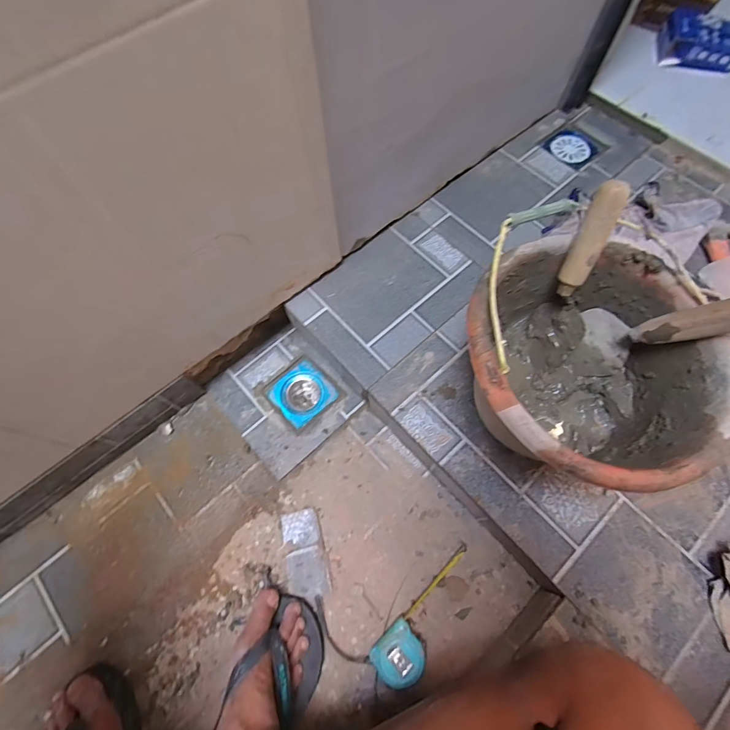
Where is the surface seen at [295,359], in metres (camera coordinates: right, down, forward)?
(-0.128, -0.011, 0.721)

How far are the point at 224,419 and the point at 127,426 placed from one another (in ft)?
0.48

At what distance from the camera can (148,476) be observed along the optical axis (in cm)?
64.6

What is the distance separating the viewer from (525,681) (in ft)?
1.30

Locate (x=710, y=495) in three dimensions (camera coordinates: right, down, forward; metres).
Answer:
(0.481, 0.183, 0.542)

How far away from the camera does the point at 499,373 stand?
15.51 inches

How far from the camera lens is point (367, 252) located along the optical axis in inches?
27.78

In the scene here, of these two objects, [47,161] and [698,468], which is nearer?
[47,161]

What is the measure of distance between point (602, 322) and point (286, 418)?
19.91 inches

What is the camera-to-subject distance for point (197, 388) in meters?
0.67

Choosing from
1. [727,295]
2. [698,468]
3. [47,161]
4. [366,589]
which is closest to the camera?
[47,161]

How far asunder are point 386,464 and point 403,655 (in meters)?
0.25

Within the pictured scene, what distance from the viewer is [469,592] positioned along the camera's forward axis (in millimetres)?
567

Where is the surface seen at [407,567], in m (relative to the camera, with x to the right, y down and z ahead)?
(0.064, 0.305, 0.587)

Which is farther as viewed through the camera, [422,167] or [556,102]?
[556,102]

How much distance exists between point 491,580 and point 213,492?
0.45 m

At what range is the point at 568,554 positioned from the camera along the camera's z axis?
51.2 centimetres

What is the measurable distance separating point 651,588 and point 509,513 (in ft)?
0.63

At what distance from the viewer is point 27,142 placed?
0.942 ft

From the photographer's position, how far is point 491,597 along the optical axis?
566 millimetres

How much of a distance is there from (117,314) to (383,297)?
0.39 metres

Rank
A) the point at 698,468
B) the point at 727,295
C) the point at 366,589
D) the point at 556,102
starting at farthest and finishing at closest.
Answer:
the point at 556,102 > the point at 727,295 > the point at 366,589 > the point at 698,468
